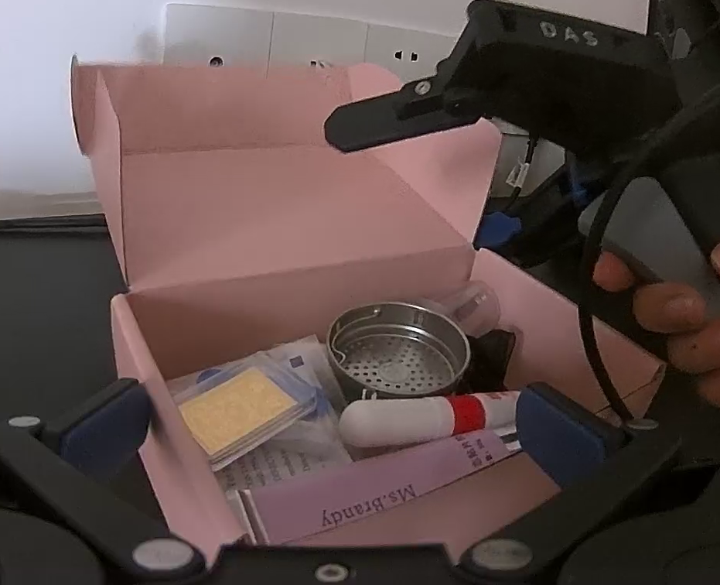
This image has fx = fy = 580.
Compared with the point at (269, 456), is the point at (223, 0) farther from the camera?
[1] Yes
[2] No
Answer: 1
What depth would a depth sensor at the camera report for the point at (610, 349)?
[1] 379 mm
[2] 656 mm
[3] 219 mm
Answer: 3
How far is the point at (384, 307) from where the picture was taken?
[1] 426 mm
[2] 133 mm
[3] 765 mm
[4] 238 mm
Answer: 4
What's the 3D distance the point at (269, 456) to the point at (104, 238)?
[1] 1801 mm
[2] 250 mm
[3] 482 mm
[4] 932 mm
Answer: 2
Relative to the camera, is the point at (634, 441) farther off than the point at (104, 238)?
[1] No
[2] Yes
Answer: 1
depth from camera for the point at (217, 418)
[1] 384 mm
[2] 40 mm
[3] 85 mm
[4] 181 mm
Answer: 4
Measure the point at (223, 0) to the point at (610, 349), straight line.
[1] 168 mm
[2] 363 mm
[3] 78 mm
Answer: 2
